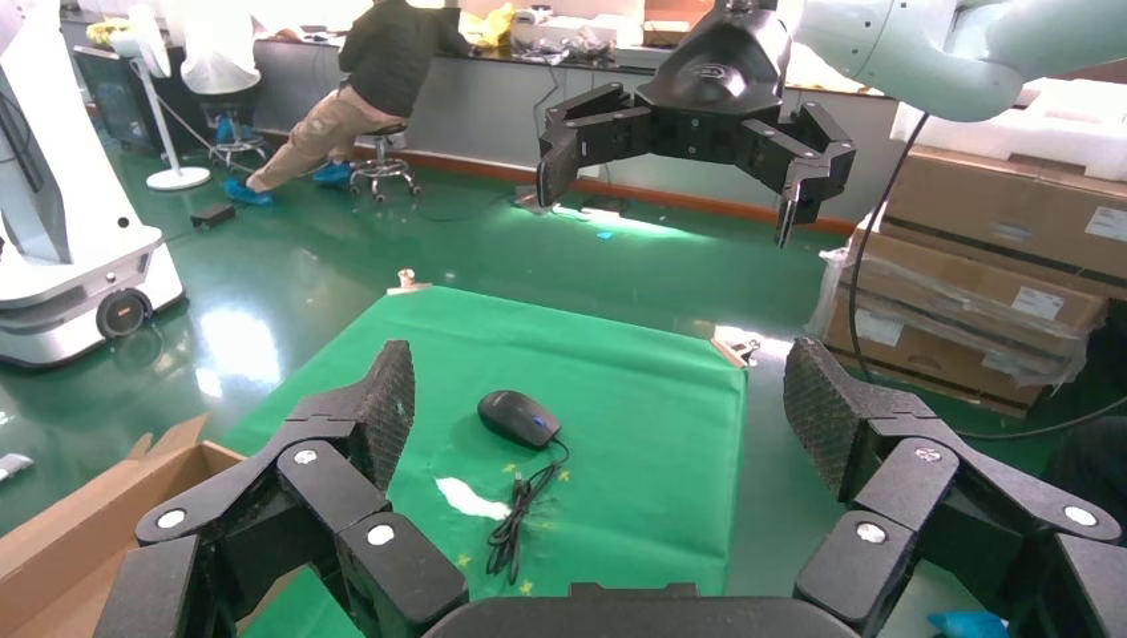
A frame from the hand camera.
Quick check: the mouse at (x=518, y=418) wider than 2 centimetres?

yes

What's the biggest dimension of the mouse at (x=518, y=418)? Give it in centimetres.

10.3

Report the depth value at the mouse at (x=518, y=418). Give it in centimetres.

68.3

